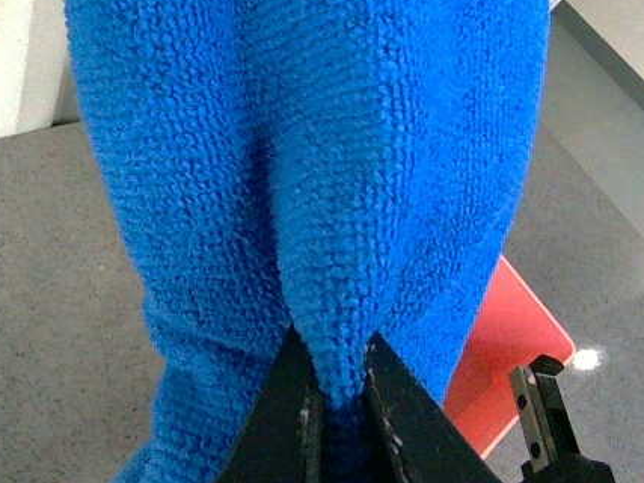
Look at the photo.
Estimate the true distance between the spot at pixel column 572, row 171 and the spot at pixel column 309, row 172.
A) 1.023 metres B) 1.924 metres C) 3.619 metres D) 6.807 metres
A) 1.023 metres

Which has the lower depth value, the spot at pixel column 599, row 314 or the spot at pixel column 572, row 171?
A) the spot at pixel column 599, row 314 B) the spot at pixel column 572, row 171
A) the spot at pixel column 599, row 314

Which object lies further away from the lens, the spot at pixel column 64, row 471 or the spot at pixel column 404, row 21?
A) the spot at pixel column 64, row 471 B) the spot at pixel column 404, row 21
A) the spot at pixel column 64, row 471

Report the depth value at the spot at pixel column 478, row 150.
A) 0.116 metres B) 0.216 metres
A) 0.116 metres

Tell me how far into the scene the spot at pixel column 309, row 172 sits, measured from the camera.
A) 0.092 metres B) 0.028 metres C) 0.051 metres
A) 0.092 metres

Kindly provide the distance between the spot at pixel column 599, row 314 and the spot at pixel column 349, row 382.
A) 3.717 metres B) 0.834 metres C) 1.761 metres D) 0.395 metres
B) 0.834 metres

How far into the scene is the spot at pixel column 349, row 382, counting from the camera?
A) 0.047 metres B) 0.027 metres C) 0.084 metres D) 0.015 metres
C) 0.084 metres

